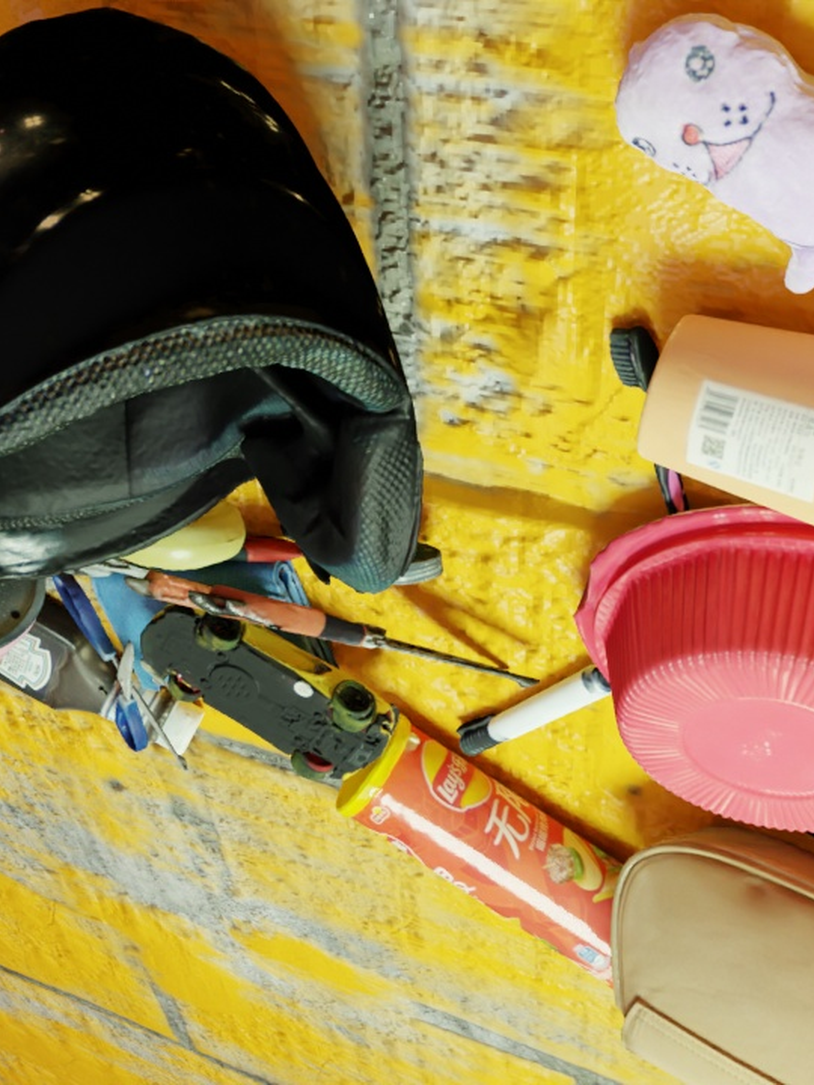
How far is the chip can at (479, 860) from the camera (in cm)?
84.3
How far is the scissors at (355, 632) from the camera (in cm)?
71.0
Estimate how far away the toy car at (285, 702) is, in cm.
79.0
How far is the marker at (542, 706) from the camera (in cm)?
77.0
